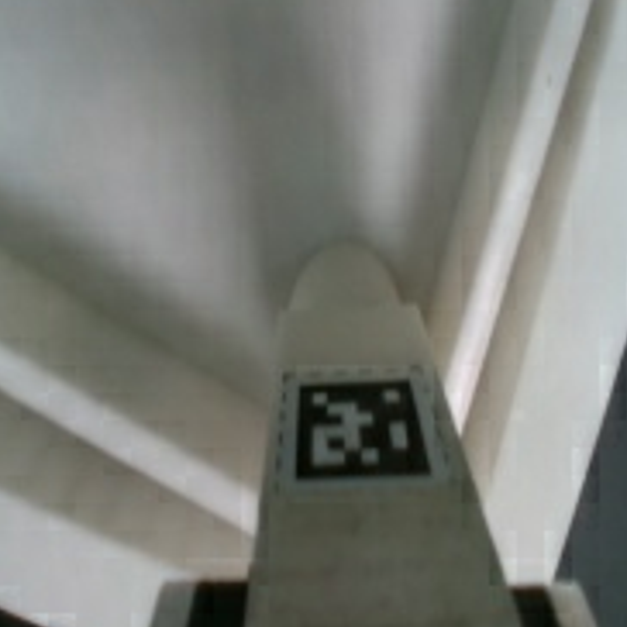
If I'm looking through this camera, how far away is the surface at <446, 549>? -> around 6.6 centimeters
Range to the surface at <387, 208>? -> around 14.3 centimeters
Depth to the surface at <425, 397>, please. -> around 8.7 centimeters
does the camera sit more than 7 centimeters from the surface at <22, 291>
Write 1 for yes and 0 for no. -> 1
From the camera, how far is the surface at <404, 122>? -> around 13.8 centimeters
